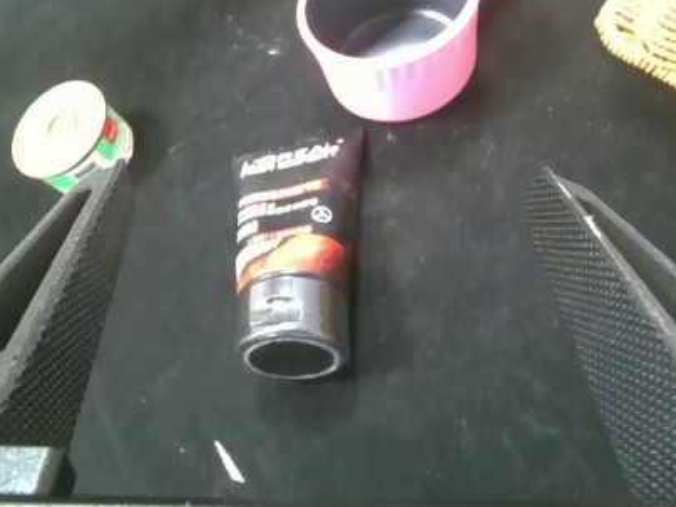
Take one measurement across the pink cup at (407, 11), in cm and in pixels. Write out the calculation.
True size ~ 8.7 cm
Endpoints: (299, 5), (477, 15)
Size in the image = sqrt((477 - 299)**2 + (15 - 5)**2) = 178 px
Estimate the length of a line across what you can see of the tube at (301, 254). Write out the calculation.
True size ~ 5.2 cm
Endpoints: (236, 254), (352, 254)
Size in the image = 352 - 236 = 116 px
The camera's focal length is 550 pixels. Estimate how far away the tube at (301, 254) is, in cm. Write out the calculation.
Distance from the camera = focal length * true size / size in the image = 550 * 5.2 / 116 = 24.7 cm
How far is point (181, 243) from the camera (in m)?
0.306
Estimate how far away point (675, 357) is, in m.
0.076
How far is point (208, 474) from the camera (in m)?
0.249
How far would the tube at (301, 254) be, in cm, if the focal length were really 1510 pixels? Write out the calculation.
Distance from the camera = focal length * true size / size in the image = 1510 * 5.2 / 116 = 67.7 cm
